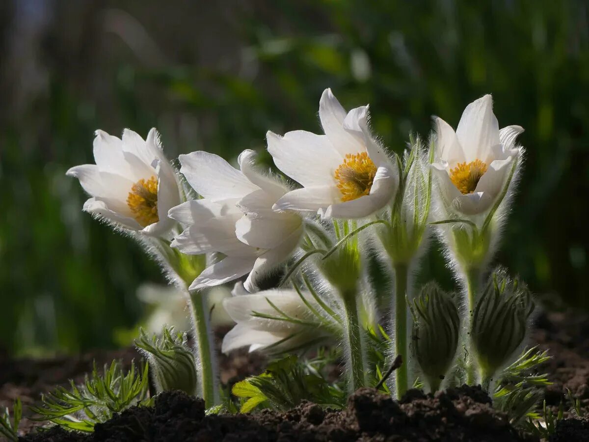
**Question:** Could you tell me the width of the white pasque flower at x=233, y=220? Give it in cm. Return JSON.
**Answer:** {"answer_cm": 6.1}

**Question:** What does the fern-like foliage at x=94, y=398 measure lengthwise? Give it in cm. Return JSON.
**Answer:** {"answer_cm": 5.5}

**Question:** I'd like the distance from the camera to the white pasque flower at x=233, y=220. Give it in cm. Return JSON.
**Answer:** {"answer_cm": 48.5}

